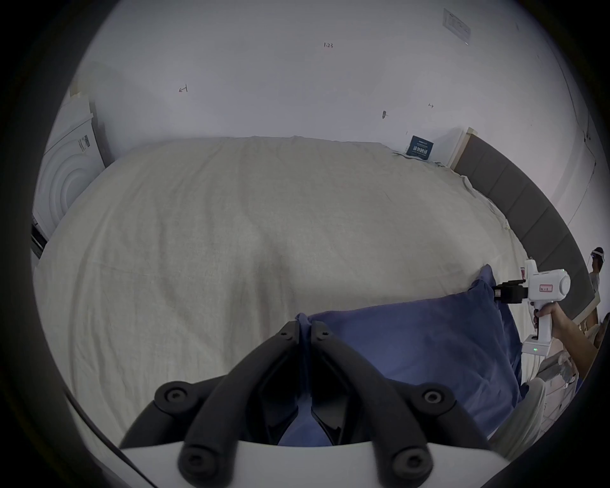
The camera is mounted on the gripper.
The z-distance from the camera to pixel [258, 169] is 18in.
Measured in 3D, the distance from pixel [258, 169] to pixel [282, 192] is 5in.
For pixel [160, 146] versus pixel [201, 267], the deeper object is pixel [160, 146].
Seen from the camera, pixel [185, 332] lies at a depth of 7in.
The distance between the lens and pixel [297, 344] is 3in.
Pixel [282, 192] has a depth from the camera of 16in.
